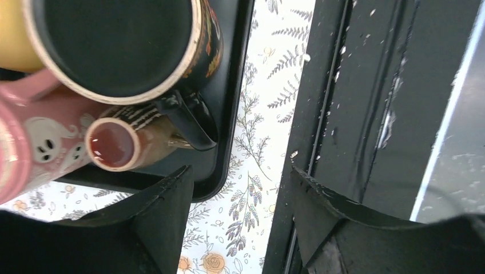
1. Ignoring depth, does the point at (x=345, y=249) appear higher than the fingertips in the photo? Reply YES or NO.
NO
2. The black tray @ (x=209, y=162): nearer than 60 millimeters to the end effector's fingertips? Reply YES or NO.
NO
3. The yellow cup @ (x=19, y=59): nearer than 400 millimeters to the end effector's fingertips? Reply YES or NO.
YES
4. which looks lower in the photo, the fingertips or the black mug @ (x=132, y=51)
the fingertips
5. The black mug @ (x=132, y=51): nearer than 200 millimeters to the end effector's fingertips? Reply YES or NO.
YES
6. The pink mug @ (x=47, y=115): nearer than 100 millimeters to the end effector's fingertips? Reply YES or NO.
NO
